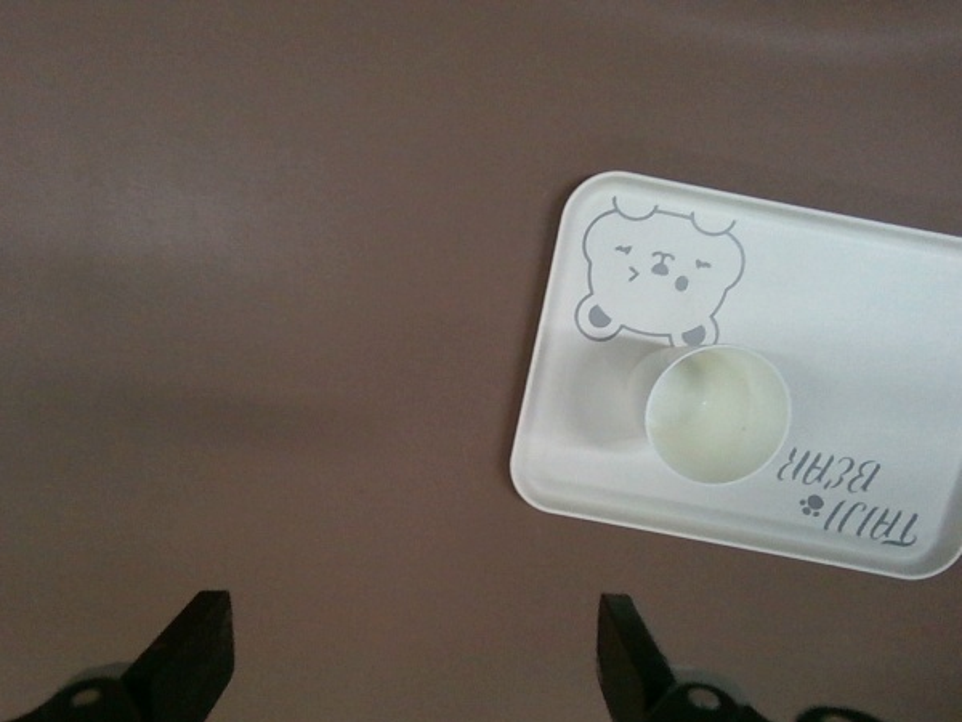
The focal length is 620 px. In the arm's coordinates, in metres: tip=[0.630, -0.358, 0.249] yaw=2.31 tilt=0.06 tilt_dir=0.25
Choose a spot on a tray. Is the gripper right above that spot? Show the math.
Tray: pixel (845, 300)
Spot straight below the gripper: (449, 432)
Offset right in the picture ≈ 0.256 m
Offset up in the picture ≈ 0.083 m
Picture right, in the arm's axes = (cos(yaw), sin(yaw)) = (cos(2.31), sin(2.31)) = (-0.674, 0.739)
Picture up, in the arm's axes = (-sin(yaw), cos(yaw)) = (-0.739, -0.674)
Move = offset right × picture right + offset up × picture up = 0.256 × (-0.674, 0.739) + 0.083 × (-0.739, -0.674) = (-0.234, 0.133) m
Goal = tip + move = (0.630, -0.358) + (-0.234, 0.133) = (0.396, -0.225) m
Distance to move = √((-0.234)² + 0.133²) = 0.269 m
Lined up (within 0.02 m)? 0.269 ≥ 0.02, so no
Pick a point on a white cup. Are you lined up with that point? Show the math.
White cup: pixel (714, 405)
Spot straight below the gripper: (449, 432)
Offset right in the picture ≈ 0.175 m
Offset up in the picture ≈ 0.017 m
Picture right, in the arm's axes = (cos(yaw), sin(yaw)) = (cos(2.31), sin(2.31)) = (-0.674, 0.739)
Picture up, in the arm's axes = (-sin(yaw), cos(yaw)) = (-0.739, -0.674)
Move = offset right × picture right + offset up × picture up = 0.175 × (-0.674, 0.739) + 0.017 × (-0.739, -0.674) = (-0.131, 0.118) m
Goal = tip + move = (0.630, -0.358) + (-0.131, 0.118) = (0.499, -0.240) m
Distance to move = √((-0.131)² + 0.118²) = 0.176 m
Lined up (within 0.02 m)? 0.176 ≥ 0.02, so no
